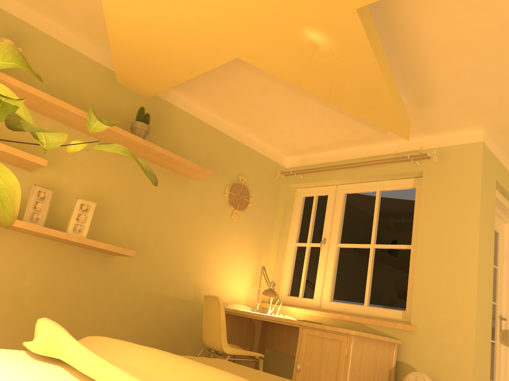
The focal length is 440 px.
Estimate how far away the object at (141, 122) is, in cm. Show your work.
Edges: (144, 107), (131, 133)
Physical size ≈ 21.9 cm
Apparent size = √((144 − 131)² + (133 − 107)²) = 29 px
Depth = focal length × physical size ÷ apparent size = 440 × 21.9 ÷ 29 = 332.3 cm
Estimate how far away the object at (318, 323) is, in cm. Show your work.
Edges: (298, 319), (341, 326)
Physical size ≈ 33.6 cm
Apparent size = √((341 − 298)² + (326 − 319)²) = 44 px
Depth = focal length × physical size ÷ apparent size = 440 × 33.6 ÷ 44 = 336.0 cm
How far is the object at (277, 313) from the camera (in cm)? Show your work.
Edges: (281, 303), (293, 319)
Physical size ≈ 19.2 cm
Apparent size = √((293 − 281)² + (319 − 303)²) = 20 px
Depth = focal length × physical size ÷ apparent size = 440 × 19.2 ÷ 20 = 422.4 cm
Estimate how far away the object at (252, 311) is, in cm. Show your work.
Edges: (237, 309), (264, 314)
Physical size ≈ 24.3 cm
Apparent size = √((264 − 237)² + (314 − 309)²) = 27 px
Depth = focal length × physical size ÷ apparent size = 440 × 24.3 ÷ 27 = 396.0 cm
